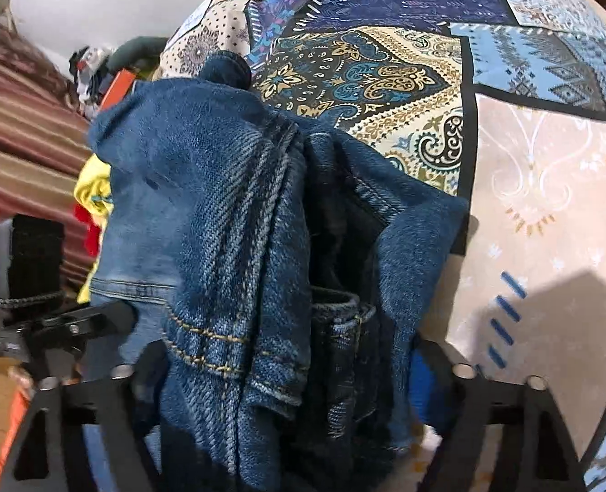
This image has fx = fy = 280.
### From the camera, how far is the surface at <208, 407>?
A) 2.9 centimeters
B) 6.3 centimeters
B) 6.3 centimeters

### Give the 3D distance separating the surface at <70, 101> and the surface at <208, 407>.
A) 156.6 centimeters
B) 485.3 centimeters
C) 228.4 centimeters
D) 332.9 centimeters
C) 228.4 centimeters

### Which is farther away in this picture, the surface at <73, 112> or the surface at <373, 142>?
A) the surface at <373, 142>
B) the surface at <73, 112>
B) the surface at <73, 112>

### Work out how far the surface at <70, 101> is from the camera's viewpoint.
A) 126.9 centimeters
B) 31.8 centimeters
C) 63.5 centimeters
A) 126.9 centimeters

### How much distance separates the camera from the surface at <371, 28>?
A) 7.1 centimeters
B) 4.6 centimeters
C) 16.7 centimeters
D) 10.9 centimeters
C) 16.7 centimeters

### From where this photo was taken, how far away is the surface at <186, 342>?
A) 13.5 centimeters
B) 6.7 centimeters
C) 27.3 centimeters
B) 6.7 centimeters

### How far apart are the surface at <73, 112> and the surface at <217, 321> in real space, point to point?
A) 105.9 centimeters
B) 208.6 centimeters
B) 208.6 centimeters

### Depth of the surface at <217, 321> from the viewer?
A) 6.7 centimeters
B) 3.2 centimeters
A) 6.7 centimeters

